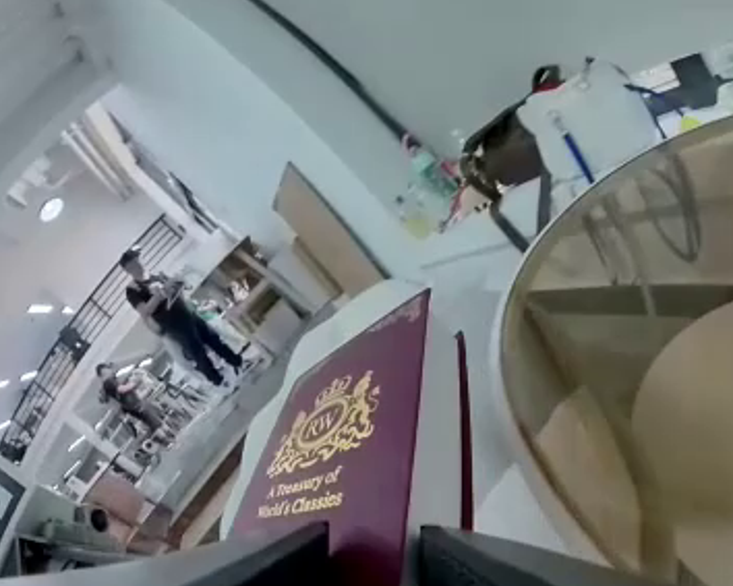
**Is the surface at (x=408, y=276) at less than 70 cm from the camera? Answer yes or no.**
No

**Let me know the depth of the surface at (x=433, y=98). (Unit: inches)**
It's about 39.3 in away.

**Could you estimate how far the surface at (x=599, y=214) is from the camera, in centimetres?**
The depth is 37.9 cm.

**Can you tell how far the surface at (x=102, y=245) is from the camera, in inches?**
Maybe 239.2 in.

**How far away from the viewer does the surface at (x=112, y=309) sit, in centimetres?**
I'd say 623.9 cm.

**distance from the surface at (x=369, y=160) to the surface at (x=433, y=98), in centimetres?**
Roughly 32.1 cm in a straight line.

